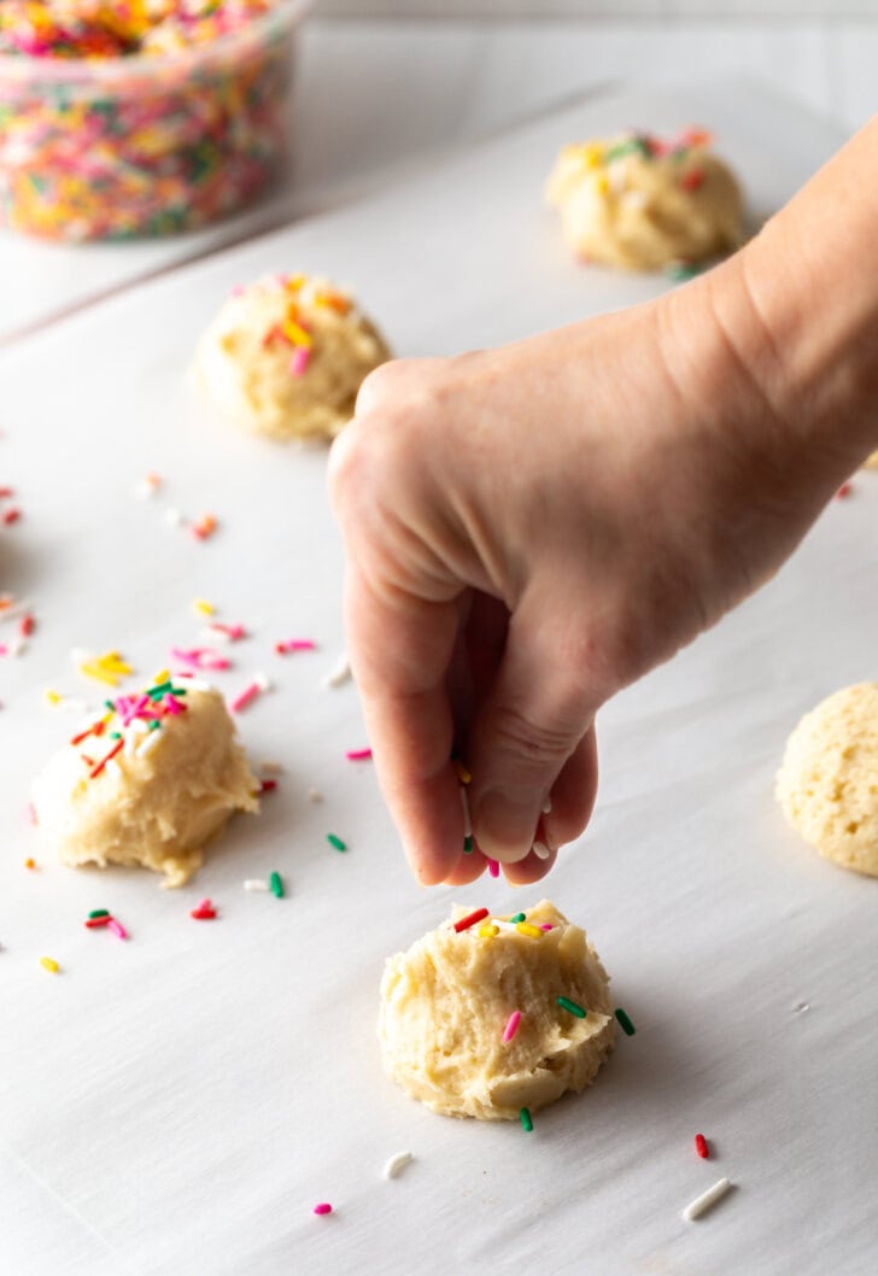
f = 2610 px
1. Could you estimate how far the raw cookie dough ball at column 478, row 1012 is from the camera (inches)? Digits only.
17.5
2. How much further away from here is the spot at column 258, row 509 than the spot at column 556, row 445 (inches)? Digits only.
8.5
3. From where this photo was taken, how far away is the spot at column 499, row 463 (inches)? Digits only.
14.2
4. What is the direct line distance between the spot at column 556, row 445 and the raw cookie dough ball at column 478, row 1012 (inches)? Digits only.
4.9
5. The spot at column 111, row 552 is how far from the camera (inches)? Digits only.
22.1
